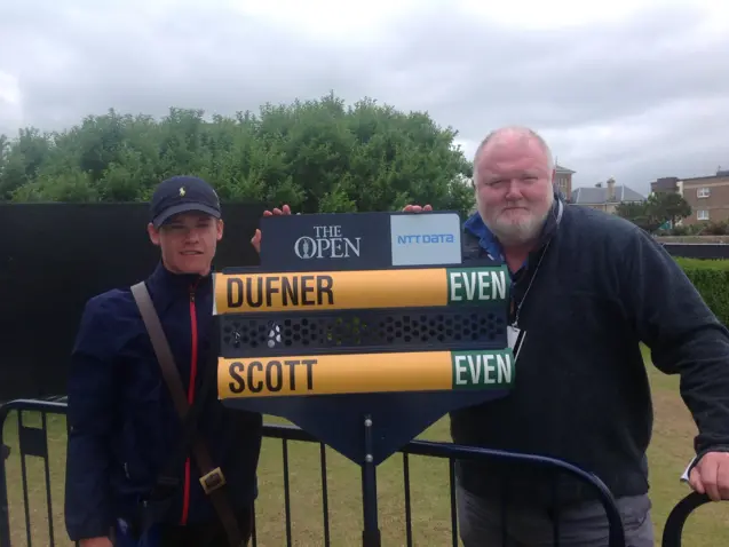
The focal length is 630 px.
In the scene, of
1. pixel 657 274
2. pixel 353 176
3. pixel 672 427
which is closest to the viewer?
pixel 657 274

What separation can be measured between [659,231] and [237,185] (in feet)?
179

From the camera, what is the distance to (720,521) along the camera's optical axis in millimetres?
4397

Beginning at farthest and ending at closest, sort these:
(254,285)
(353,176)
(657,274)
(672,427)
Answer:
(353,176) > (672,427) > (657,274) > (254,285)

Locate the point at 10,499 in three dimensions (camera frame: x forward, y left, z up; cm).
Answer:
(495, 278, -177)

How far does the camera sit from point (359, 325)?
4.87ft

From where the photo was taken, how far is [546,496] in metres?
2.04

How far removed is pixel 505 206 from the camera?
6.74ft

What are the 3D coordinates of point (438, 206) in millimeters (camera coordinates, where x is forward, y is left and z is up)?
(12048, -1420, 1278)

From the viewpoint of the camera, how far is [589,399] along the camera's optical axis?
6.58ft

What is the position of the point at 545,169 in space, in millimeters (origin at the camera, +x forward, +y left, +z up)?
(2067, -592, 339)

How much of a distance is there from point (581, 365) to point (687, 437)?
5251 millimetres

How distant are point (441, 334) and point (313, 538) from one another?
3.28 m

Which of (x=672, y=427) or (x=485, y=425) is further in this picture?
(x=672, y=427)

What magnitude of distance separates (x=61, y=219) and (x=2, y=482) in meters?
4.47

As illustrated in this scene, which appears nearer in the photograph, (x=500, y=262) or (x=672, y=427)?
(x=500, y=262)

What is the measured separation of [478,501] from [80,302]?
5963 millimetres

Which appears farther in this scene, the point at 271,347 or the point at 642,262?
the point at 642,262

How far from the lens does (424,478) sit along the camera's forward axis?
5305 mm

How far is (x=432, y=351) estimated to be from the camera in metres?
1.47

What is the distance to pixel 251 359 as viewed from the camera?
4.80 ft

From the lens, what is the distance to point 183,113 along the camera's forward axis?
1247 centimetres

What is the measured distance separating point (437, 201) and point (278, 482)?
25.0 ft
